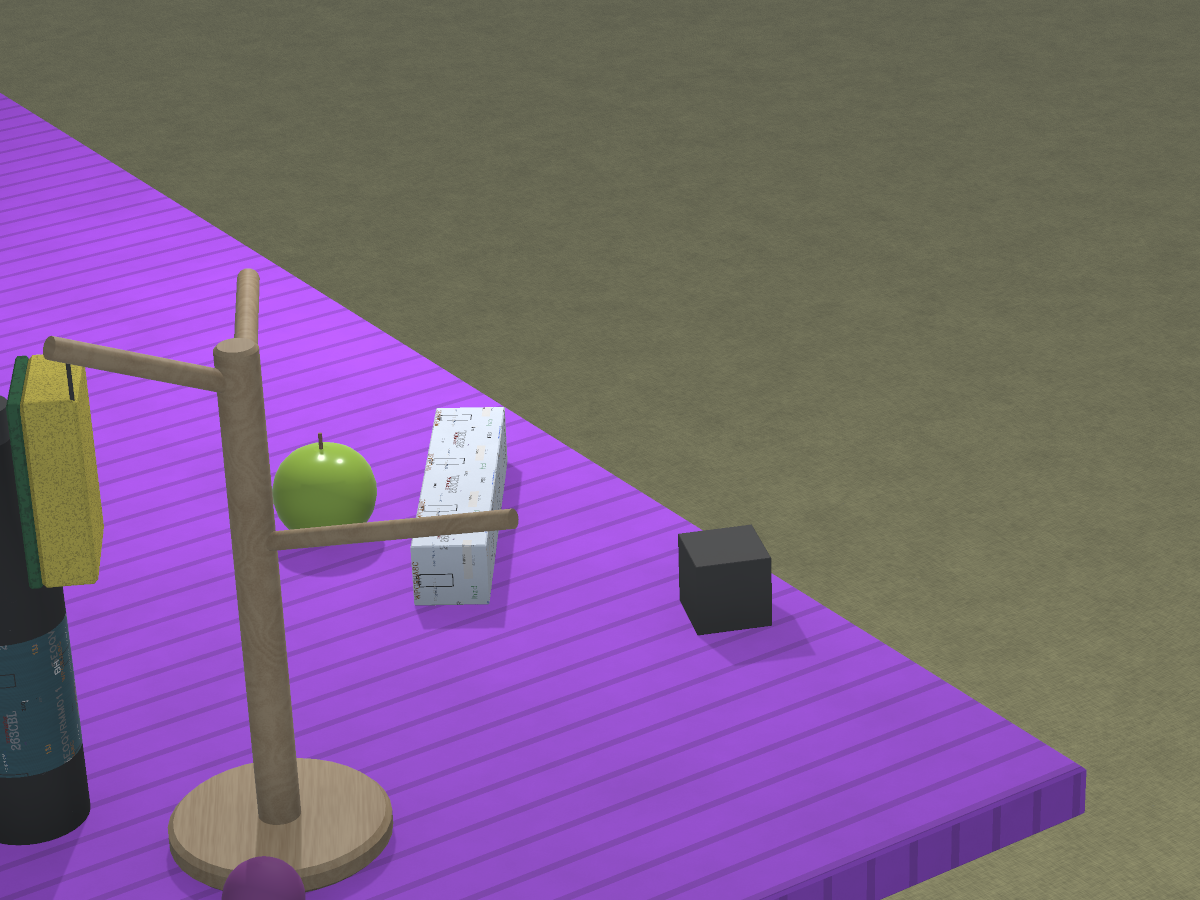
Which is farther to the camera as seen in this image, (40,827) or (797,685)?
(797,685)

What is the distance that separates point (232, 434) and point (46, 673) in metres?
0.173

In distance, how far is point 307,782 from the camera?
1.489 m

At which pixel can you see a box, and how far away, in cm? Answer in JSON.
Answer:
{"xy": [458, 488], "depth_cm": 173.9}

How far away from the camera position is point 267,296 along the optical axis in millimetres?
2133

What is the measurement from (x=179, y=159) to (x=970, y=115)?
1.428 meters

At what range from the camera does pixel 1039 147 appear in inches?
200.38

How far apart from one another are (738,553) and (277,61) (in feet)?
13.769

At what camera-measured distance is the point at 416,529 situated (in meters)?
1.347

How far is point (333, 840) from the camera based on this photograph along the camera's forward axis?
1.439 metres

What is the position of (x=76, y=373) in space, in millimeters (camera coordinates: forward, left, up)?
(1339, 242, 35)

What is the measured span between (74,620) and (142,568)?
0.070 m

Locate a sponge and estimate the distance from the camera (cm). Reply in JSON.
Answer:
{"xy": [55, 473], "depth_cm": 132.3}

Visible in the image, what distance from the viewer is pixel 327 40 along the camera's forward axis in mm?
5809

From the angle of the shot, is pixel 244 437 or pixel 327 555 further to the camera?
pixel 327 555

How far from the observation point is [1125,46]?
5.598 metres

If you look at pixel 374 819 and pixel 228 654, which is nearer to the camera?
pixel 374 819

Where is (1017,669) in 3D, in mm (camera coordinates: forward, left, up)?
(3430, -494, -259)

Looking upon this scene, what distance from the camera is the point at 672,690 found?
5.216 feet
